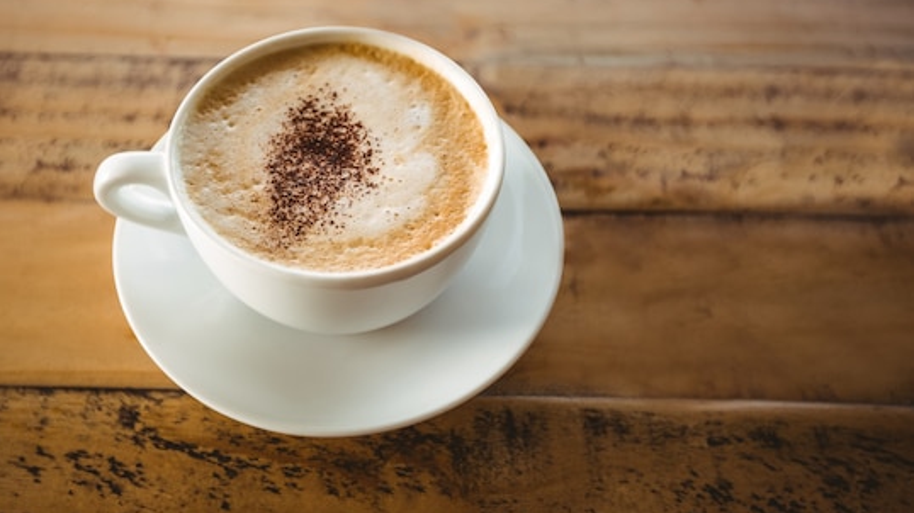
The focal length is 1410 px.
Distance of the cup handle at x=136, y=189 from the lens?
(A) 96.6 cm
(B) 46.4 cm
(B)
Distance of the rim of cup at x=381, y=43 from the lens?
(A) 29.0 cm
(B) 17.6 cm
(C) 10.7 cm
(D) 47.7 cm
(D)
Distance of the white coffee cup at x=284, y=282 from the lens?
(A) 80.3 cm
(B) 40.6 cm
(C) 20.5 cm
(B)
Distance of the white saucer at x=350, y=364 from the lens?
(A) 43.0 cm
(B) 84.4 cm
(A)
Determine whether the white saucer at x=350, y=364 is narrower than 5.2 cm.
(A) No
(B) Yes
(A)
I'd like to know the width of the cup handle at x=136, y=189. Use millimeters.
24 mm.
